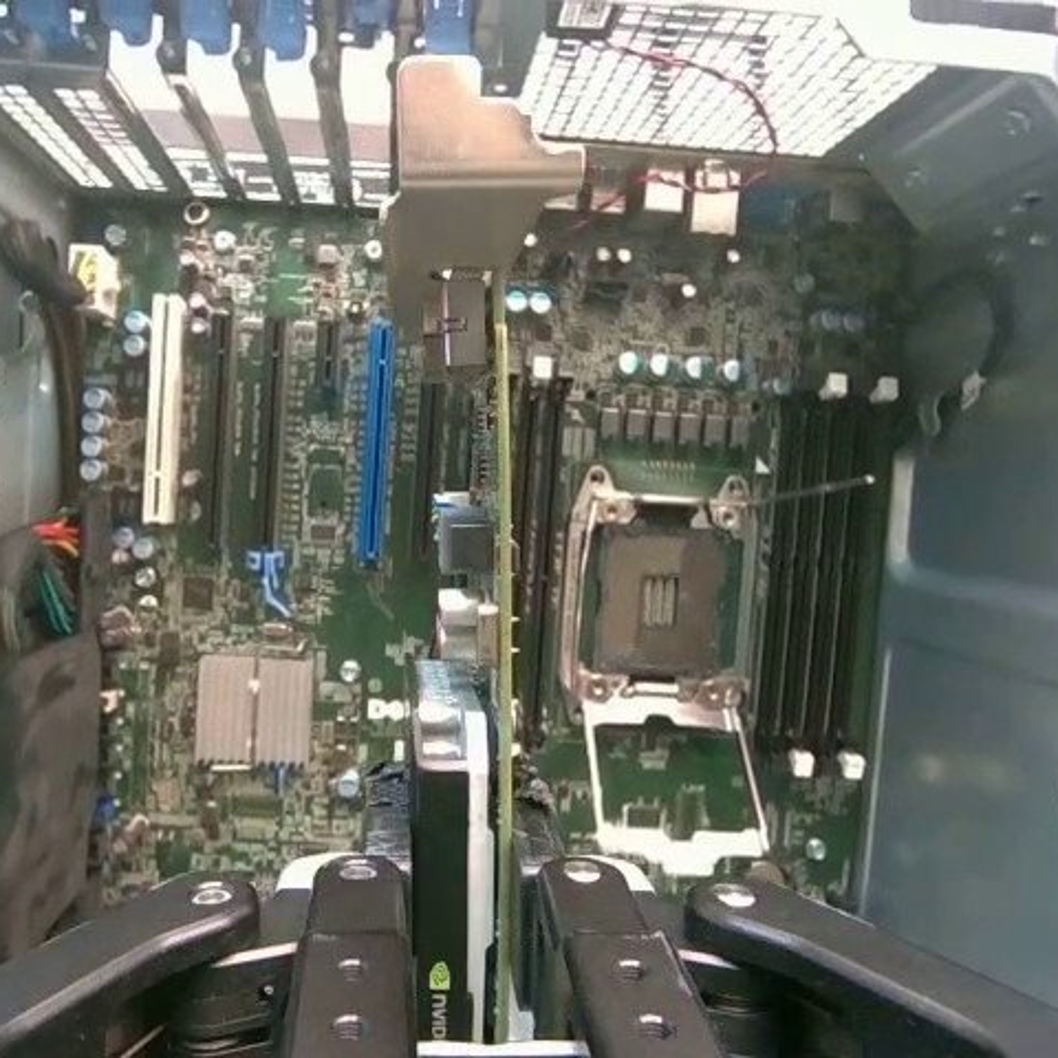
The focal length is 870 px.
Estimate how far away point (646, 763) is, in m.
0.352
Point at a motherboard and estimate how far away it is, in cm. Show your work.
Position in the image: (285, 468)
Edge pixels: (113, 543), (880, 543)
Apparent size = 880 - 113 = 767 px
True size ≈ 30.4 cm
Distance from the camera = focal length × true size / apparent size = 870 × 30.4 / 767 = 34.5 cm
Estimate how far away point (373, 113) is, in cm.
24.9
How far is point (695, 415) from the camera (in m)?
0.339
